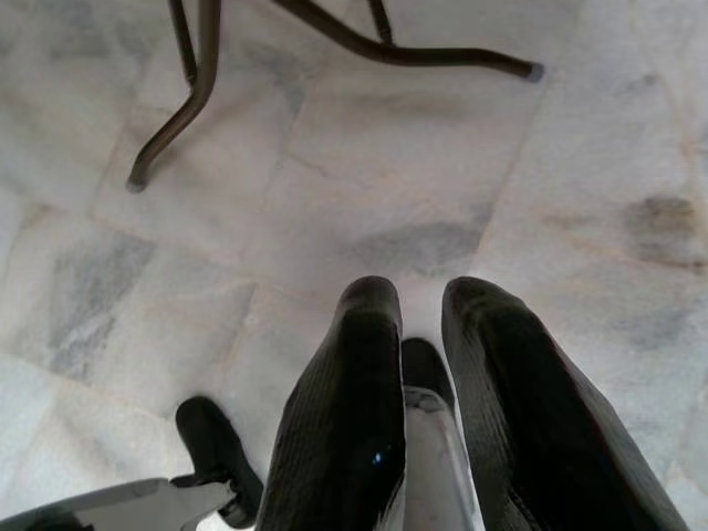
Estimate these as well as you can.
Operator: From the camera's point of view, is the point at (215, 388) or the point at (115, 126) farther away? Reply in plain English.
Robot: The point at (115, 126), I'd say.
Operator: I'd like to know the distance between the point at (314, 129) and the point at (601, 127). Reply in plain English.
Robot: Around 42.2 cm.
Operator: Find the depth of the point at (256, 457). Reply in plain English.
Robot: Roughly 64.9 cm from the viewpoint.
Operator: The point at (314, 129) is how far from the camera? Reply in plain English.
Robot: Estimated at 70.1 cm.
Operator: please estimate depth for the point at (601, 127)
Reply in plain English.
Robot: 63.9 cm.
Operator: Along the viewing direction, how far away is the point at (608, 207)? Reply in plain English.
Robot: About 62.4 cm.
